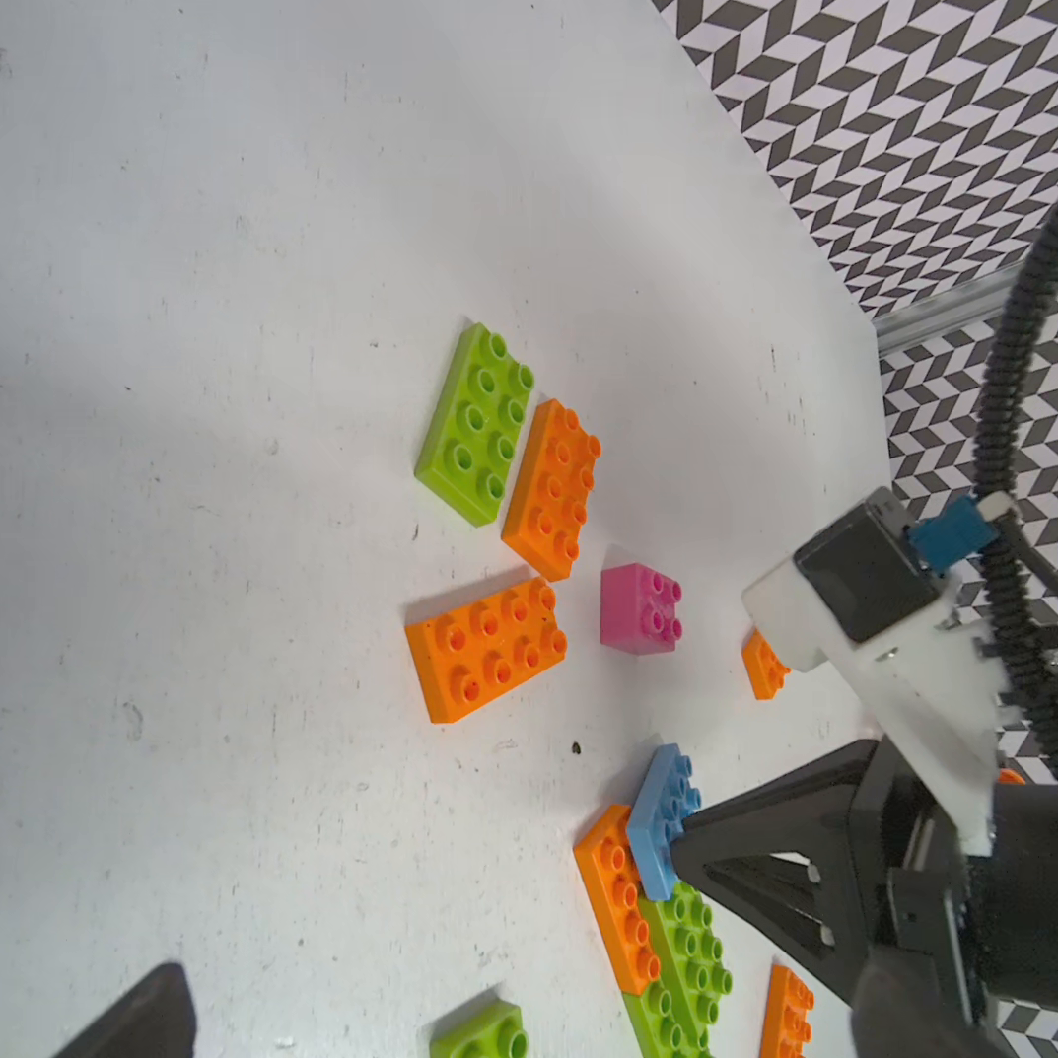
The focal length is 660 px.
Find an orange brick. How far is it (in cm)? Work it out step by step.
Position in the image: (562, 452)
Edges: (535, 568), (571, 410)
Apparent size = √((571 - 535)² + (568 - 410)²) = 162 px
Actual size ≈ 6.7 cm
Distance from the camera = focal length · actual size / apparent size = 660 · 6.7 / 162 = 27.3 cm
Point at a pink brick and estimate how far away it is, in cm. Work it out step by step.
Position in the image: (641, 628)
Edges: (601, 608), (675, 608)
Apparent size = 675 - 601 = 74 px
Actual size ≈ 3.3 cm
Distance from the camera = focal length · actual size / apparent size = 660 · 3.3 / 74 = 29.4 cm
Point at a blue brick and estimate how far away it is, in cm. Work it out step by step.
Position in the image: (667, 801)
Edges: (642, 888), (681, 754)
Apparent size = √((681 - 642)² + (888 - 754)²) = 140 px
Actual size ≈ 6.2 cm
Distance from the camera = focal length · actual size / apparent size = 660 · 6.2 / 140 = 29.2 cm
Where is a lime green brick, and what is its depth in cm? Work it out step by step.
Position in the image: (463, 468)
Edges: (452, 506), (506, 345)
Apparent size = √((506 - 452)² + (506 - 345)²) = 170 px
Actual size ≈ 6.3 cm
Distance from the camera = focal length · actual size / apparent size = 660 · 6.3 / 170 = 24.5 cm
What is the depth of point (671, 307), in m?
0.381
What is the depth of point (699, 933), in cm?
28.6
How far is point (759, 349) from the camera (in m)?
0.472
